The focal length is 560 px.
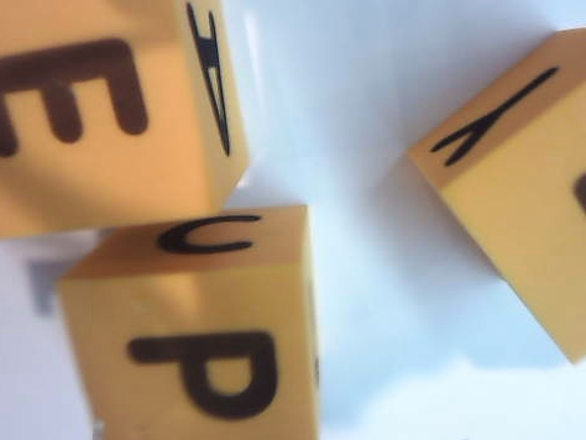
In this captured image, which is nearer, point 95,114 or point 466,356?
point 95,114

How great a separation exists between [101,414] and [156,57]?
8.0 cm

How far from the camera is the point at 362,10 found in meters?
0.15

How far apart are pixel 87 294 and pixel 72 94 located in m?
0.04

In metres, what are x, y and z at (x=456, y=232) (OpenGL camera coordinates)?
(0.049, -0.004, -0.165)

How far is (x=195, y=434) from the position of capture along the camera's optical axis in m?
0.13

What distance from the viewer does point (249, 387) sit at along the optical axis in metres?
0.13

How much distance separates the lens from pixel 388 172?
0.16 meters

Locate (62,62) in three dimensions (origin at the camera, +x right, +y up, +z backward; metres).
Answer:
(-0.042, 0.029, -0.108)

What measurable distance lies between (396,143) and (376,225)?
25 mm

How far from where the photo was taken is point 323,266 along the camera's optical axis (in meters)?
0.17

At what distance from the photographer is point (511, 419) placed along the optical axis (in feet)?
0.60

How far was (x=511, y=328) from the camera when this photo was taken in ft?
0.57

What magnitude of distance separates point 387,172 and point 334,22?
0.04 meters

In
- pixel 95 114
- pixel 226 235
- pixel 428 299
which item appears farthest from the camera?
pixel 428 299

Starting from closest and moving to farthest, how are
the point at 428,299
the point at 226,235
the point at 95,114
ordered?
the point at 95,114
the point at 226,235
the point at 428,299

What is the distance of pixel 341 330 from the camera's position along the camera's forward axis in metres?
0.18

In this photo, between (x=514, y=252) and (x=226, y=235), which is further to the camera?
(x=226, y=235)

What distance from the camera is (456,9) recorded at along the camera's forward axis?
0.15 m

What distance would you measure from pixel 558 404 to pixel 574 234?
3.70 inches

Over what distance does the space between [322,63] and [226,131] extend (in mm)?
37

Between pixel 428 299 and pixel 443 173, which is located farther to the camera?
pixel 428 299

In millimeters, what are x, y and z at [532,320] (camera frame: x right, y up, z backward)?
(76, -32, -172)
